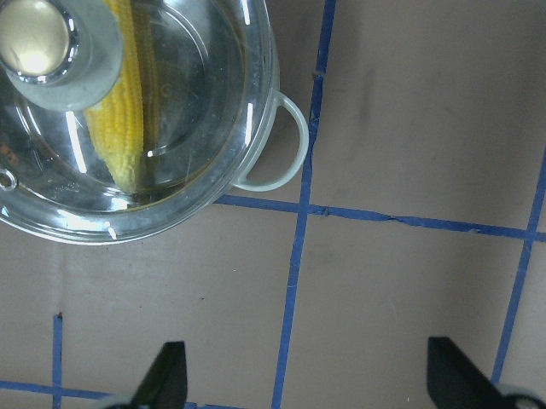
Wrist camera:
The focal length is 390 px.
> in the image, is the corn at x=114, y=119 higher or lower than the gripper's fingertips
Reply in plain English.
In the image, the corn at x=114, y=119 appears higher than the gripper's fingertips.
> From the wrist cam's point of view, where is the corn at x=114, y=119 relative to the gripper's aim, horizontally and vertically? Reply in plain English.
135 mm to the left and 110 mm up, then it's aligned.
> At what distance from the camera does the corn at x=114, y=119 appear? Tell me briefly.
Looks like 300 mm.
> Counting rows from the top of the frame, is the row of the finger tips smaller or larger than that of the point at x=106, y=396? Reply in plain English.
The row number is smaller for the finger tips.
